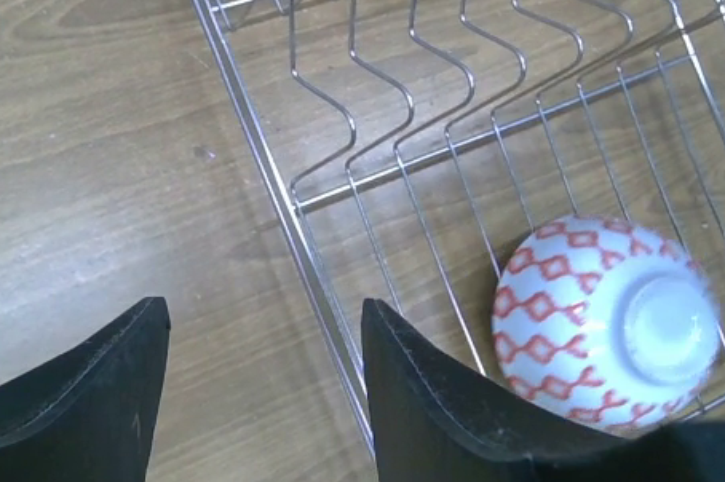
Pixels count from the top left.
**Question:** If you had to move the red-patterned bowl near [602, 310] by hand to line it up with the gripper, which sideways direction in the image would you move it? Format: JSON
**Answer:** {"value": "left"}

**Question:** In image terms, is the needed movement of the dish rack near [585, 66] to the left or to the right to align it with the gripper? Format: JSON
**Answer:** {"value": "left"}

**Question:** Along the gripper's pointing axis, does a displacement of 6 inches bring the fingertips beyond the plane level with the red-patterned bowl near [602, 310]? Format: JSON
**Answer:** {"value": true}

